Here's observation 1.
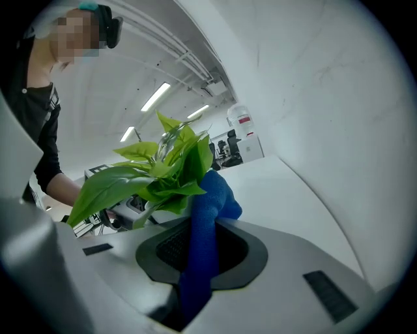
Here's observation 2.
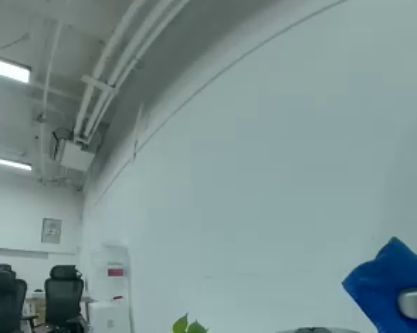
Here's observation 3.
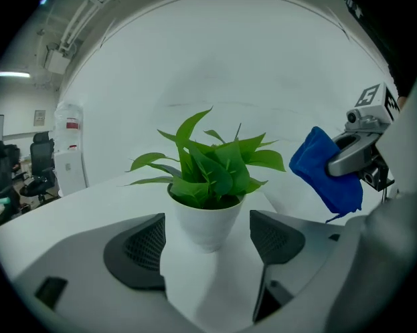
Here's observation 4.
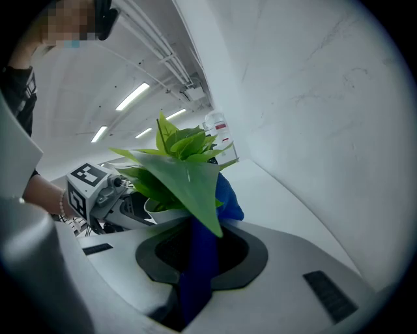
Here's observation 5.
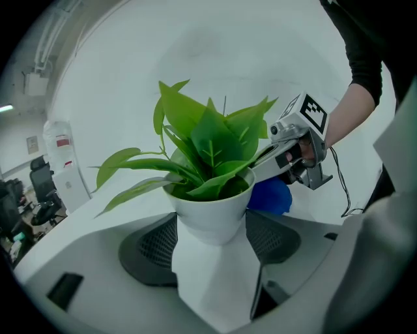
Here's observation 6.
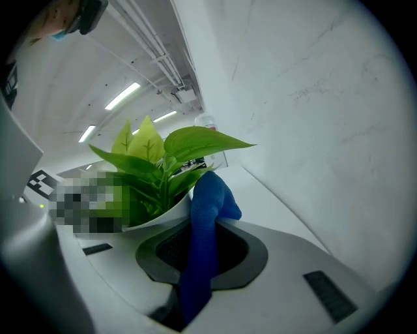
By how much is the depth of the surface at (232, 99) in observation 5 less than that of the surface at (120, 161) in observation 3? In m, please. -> 0.18 metres
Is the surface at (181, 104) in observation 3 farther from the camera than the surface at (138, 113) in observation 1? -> No
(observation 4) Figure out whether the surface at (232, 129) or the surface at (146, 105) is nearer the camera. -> The surface at (232, 129)
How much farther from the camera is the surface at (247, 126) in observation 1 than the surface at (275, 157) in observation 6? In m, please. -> 1.02 metres
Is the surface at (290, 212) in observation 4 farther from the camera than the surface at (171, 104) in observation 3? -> No
